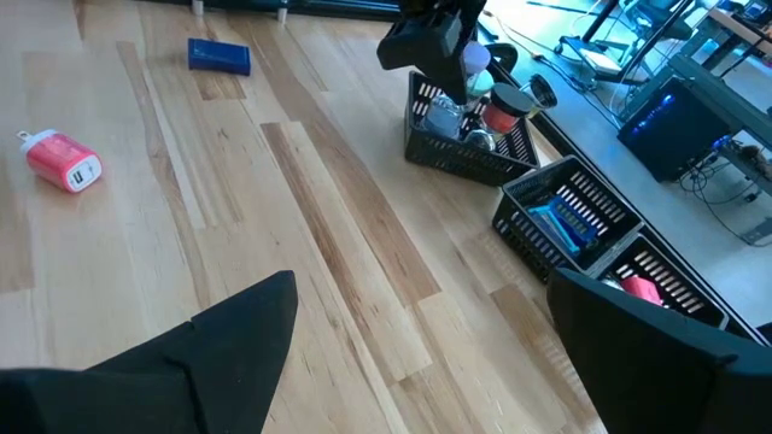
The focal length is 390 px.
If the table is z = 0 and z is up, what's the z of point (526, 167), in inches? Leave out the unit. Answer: 2.1
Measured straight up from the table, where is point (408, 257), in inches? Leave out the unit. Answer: 0.0
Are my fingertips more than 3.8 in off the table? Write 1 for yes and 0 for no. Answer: 1.
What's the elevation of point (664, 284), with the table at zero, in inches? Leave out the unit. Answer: 1.5
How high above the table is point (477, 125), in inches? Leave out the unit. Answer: 2.3
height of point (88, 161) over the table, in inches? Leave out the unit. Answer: 0.9
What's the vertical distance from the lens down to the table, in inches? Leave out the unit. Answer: 10.9
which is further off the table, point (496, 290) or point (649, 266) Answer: point (649, 266)
